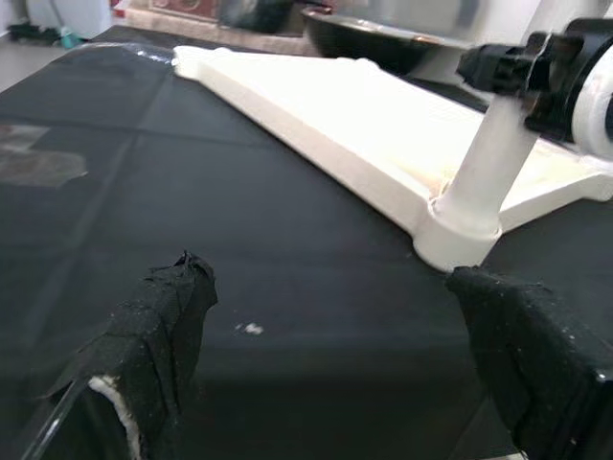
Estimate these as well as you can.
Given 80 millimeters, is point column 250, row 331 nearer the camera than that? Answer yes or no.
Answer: no
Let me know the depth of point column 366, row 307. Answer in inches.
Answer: Somewhere near 8.7 inches.
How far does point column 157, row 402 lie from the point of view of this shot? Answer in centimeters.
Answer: Depth: 7.1 centimeters.
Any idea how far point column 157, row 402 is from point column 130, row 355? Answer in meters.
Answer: Best guess: 0.013 meters.
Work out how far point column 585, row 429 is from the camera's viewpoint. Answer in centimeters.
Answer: Depth: 6.2 centimeters.
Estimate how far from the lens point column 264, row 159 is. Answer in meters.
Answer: Around 0.362 meters.
